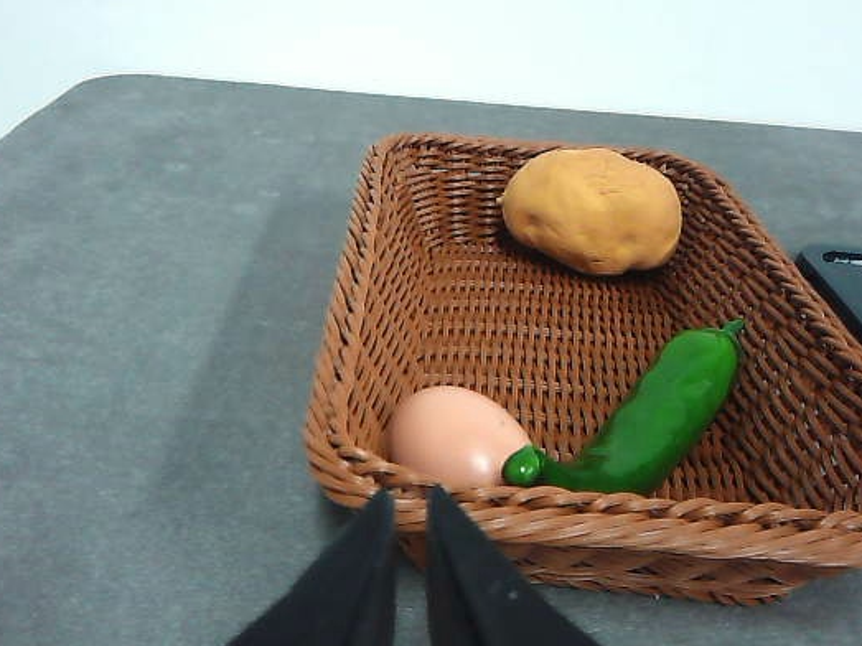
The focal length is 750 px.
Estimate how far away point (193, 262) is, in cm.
41.7
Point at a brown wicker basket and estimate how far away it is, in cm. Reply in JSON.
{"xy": [365, 313], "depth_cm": 27.5}
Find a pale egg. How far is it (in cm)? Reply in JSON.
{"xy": [454, 437], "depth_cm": 24.4}
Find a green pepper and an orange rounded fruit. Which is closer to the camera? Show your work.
Green pepper: pixel (648, 419), depth ≈ 27.3 cm
Orange rounded fruit: pixel (590, 211), depth ≈ 37.5 cm
Comparison: 27.3 < 37.5
Closer to the camera: green pepper
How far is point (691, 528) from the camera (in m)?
0.200
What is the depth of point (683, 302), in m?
0.381
